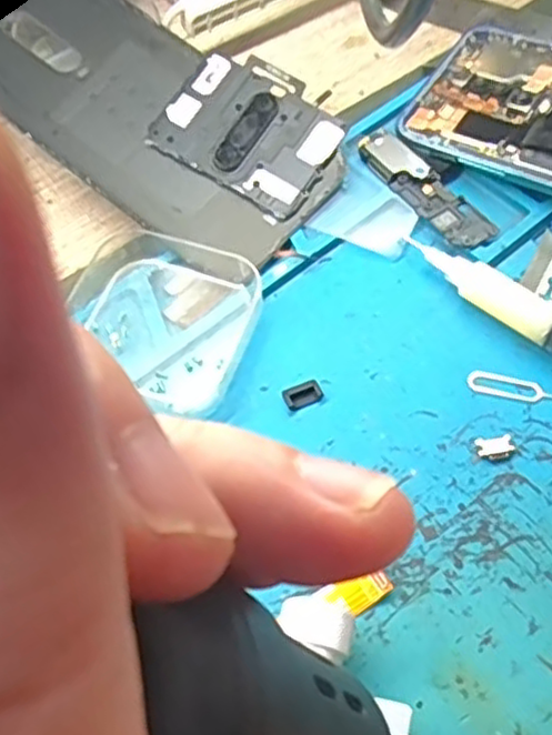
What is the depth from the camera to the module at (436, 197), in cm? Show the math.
Edge pixels: (366, 135), (482, 245)
Physical size across the view: about 6.2 cm
Size in the image = sqrt((482 - 366)^2 + (245 - 135)^2) = 160 px
Focal length: about 750 px
Distance = focal length * physical size / size in the image = 750 * 6.2 / 160 = 29.1 cm
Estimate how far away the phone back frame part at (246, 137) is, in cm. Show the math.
Edge pixels: (177, 93), (323, 179)
Physical size across the view: about 6.7 cm
Size in the image = sqrt((323 - 177)^2 + (179 - 93)^2) = 169 px
Distance = focal length * physical size / size in the image = 750 * 6.7 / 169 = 29.7 cm
